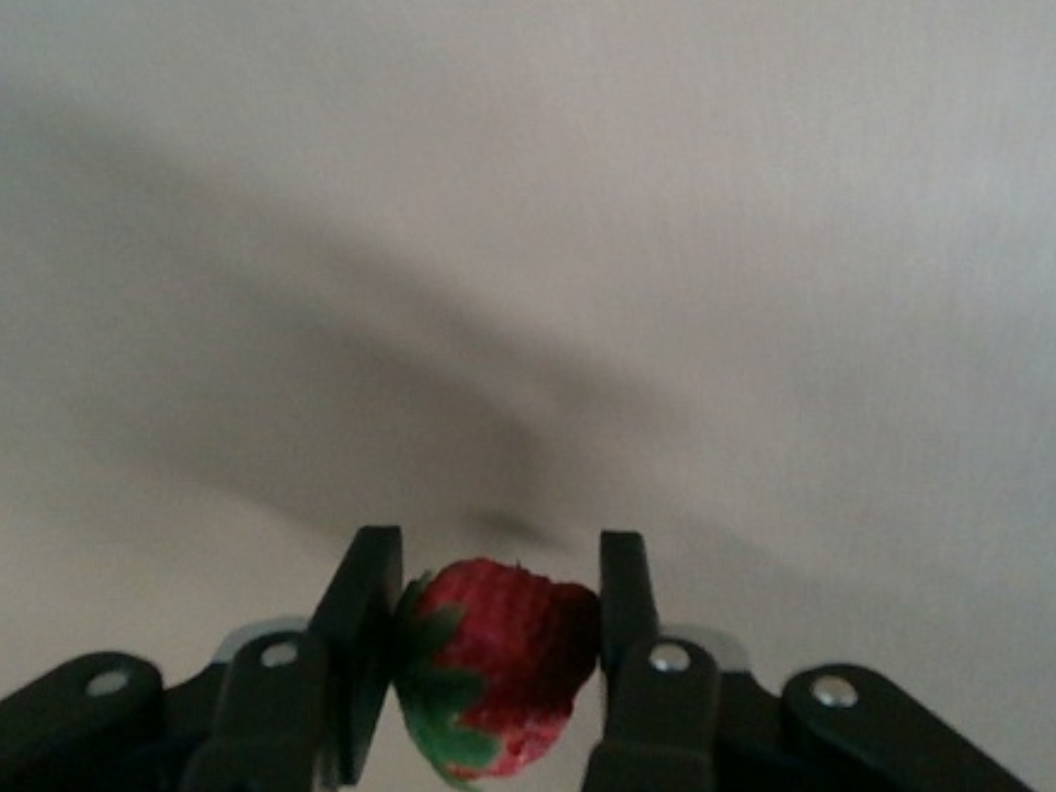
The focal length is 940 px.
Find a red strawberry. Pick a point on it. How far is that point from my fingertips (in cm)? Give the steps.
Where the fingertips would meet: at (498, 619), depth ≈ 16.4 cm
Red strawberry: at (497, 640), depth ≈ 13.4 cm
Ahead = object depth - fingertip depth = 13.4 - 16.4 = -3.0 cm
Right of the fingertips ≈ 0.2 cm
Down from the fingertips ≈ -0.8 cm
Total distance = √(ahead² + right² + down²) = √((-3.0)² + 0.2² + (-0.8)²) = 3.1 cm
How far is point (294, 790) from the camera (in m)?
0.086
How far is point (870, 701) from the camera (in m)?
0.107
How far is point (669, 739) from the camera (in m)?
0.097
